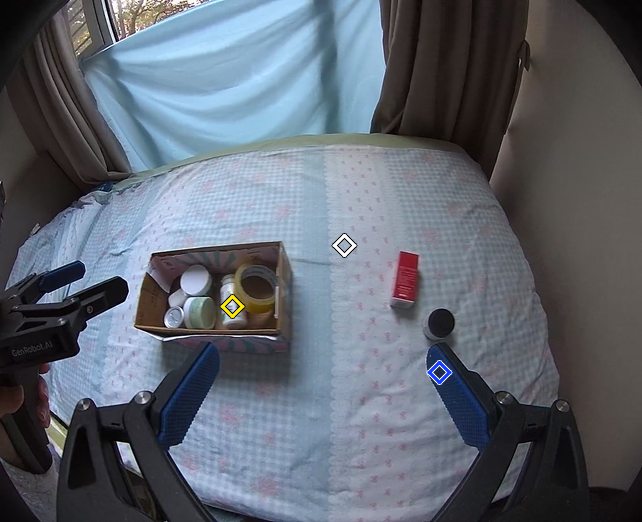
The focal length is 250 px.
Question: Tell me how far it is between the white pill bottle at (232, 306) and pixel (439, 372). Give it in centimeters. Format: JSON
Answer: {"estimate_cm": 40.2}

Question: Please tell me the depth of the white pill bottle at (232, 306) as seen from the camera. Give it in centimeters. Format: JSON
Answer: {"estimate_cm": 43.2}

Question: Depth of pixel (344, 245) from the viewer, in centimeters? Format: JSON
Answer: {"estimate_cm": 52.1}

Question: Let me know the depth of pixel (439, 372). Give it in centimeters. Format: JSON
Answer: {"estimate_cm": 9.5}

